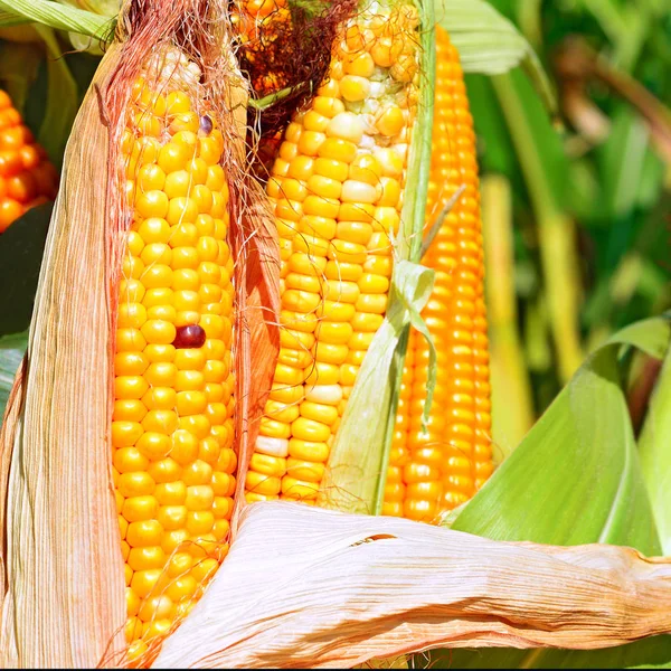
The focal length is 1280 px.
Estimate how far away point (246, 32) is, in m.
0.417
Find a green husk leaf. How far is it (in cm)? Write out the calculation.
Pixel: (377, 399)
Edge pixels: (343, 509), (417, 265)
Span in the image = √((417 − 343)² + (509 − 265)²) = 255 px
Physical span ≈ 8.2 cm
Depth = focal length × physical span / span in the image = 1280 × 8.2 / 255 = 41.2 cm
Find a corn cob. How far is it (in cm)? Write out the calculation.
Pixel: (173, 352)
Edge pixels: (160, 634), (178, 53)
Span in the image = √((178 − 160)² + (634 − 53)²) = 581 px
Physical span ≈ 17.0 cm
Depth = focal length × physical span / span in the image = 1280 × 17.0 / 581 = 37.5 cm
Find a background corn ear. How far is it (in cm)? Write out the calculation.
Pixel: (450, 324)
Edge pixels: (433, 519), (443, 29)
Span in the image = √((443 − 433)² + (519 − 29)²) = 490 px
Physical span ≈ 17.5 cm
Depth = focal length × physical span / span in the image = 1280 × 17.5 / 490 = 45.7 cm
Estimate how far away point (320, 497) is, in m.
0.415
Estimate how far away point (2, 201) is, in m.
0.446
